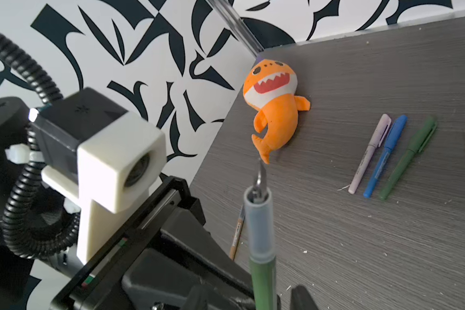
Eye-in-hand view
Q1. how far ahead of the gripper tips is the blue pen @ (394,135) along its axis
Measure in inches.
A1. 12.6 inches

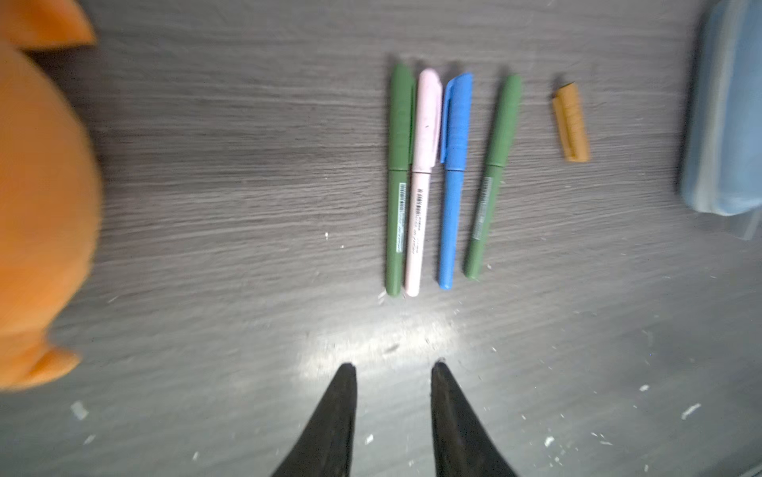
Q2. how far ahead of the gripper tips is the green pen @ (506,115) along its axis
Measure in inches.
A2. 5.4 inches

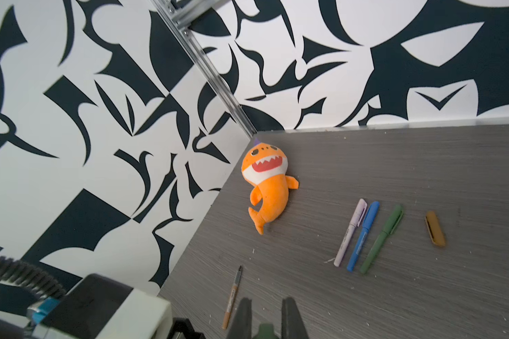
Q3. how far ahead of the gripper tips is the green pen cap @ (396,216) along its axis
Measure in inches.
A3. 11.1 inches

